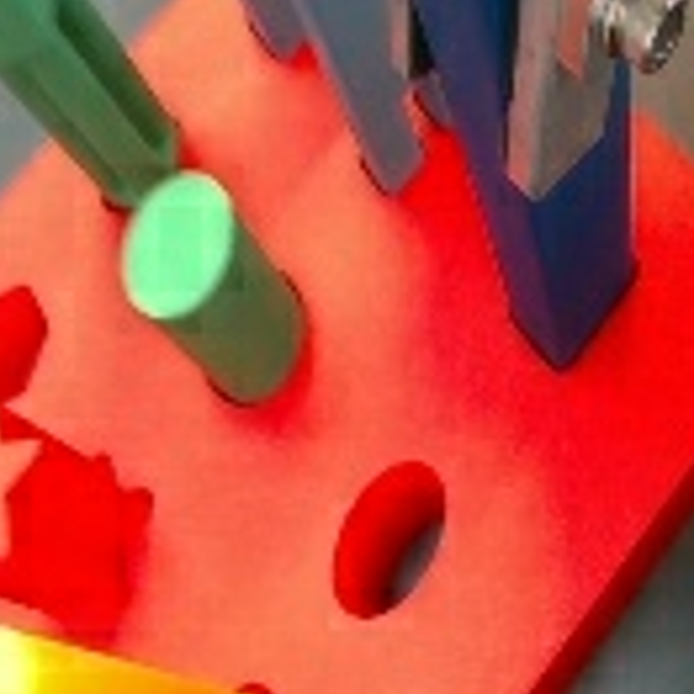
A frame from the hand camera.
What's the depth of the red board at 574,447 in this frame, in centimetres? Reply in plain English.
The depth of the red board at 574,447 is 22.5 centimetres.
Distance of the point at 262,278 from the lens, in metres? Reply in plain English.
The point at 262,278 has a depth from the camera of 0.236 metres.
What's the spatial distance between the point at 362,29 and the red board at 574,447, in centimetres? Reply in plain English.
Straight-line distance, the point at 362,29 to the red board at 574,447: 10.3 centimetres.
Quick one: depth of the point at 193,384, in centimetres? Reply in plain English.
From the viewpoint of this photo, the point at 193,384 is 27.2 centimetres away.
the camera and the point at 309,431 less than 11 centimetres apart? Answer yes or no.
no
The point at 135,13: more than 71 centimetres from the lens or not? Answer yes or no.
no
